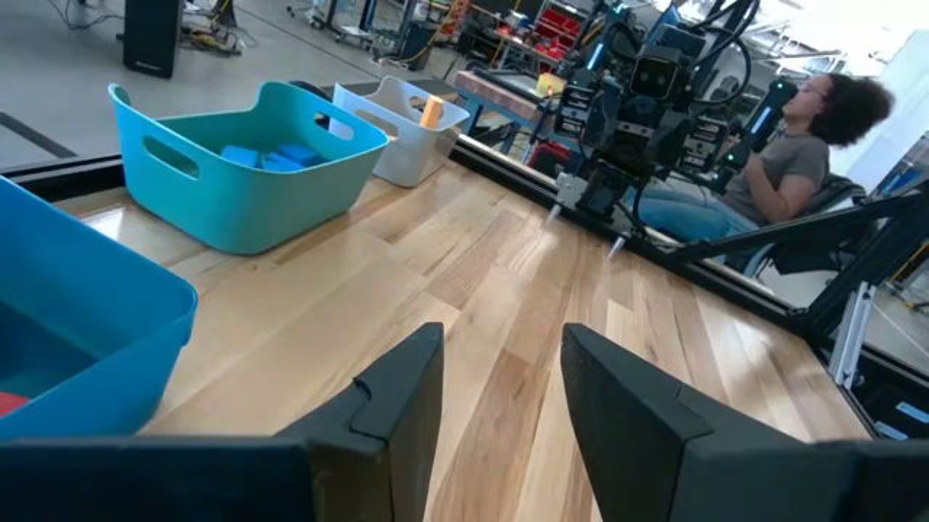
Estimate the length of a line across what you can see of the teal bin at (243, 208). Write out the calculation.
Actual size: about 18.4 cm
Edges: (125, 170), (373, 165)
Apparent size = sqrt((373 - 125)^2 + (170 - 165)^2) = 248 px
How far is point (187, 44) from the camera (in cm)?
330.6
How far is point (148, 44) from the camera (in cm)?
263.5
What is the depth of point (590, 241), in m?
0.68
